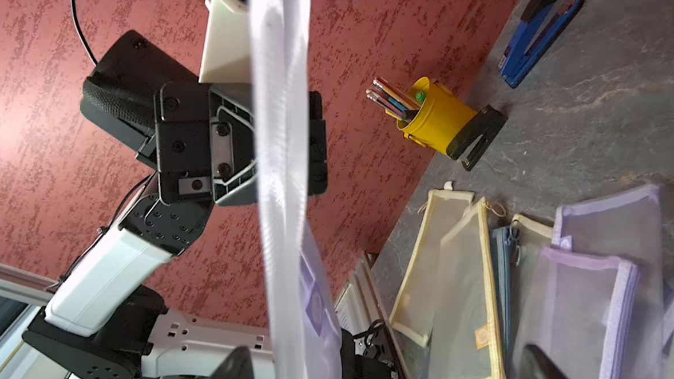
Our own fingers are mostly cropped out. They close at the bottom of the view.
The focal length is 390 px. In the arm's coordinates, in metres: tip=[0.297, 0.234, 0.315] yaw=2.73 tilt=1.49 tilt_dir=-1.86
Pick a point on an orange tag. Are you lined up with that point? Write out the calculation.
Orange tag: at (482, 338)
Spot straight below the gripper: below the picture
Offset right in the picture ≈ -0.183 m
Offset up in the picture ≈ 0.187 m
Picture right, in the arm's axes = (cos(yaw), sin(yaw)) = (cos(2.73), sin(2.73)) = (-0.916, 0.400)
Picture up, in the arm's axes = (-sin(yaw), cos(yaw)) = (-0.400, -0.916)
Move = offset right * picture right + offset up * picture up = -0.183 * (-0.916, 0.400) + 0.187 * (-0.400, -0.916) = (0.093, -0.244) m
New position = tip + move = (0.297, 0.234) + (0.093, -0.244) = (0.390, -0.010) m
Length of the move = sqrt(0.093^2 + (-0.244)^2) = 0.261 m
Lined up (within 0.02 m)? 0.261 >= 0.02, so no
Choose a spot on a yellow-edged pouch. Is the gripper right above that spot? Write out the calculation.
Yellow-edged pouch: at (464, 279)
Spot straight below the gripper: below the picture
Offset right in the picture ≈ -0.199 m
Offset up in the picture ≈ 0.272 m
Picture right, in the arm's axes = (cos(yaw), sin(yaw)) = (cos(2.73), sin(2.73)) = (-0.916, 0.400)
Picture up, in the arm's axes = (-sin(yaw), cos(yaw)) = (-0.400, -0.916)
Move = offset right * picture right + offset up * picture up = -0.199 * (-0.916, 0.400) + 0.272 * (-0.400, -0.916) = (0.073, -0.329) m
New position = tip + move = (0.297, 0.234) + (0.073, -0.329) = (0.370, -0.095) m
Length of the move = sqrt(0.073^2 + (-0.329)^2) = 0.337 m
Lined up (within 0.02 m)? 0.337 >= 0.02, so no
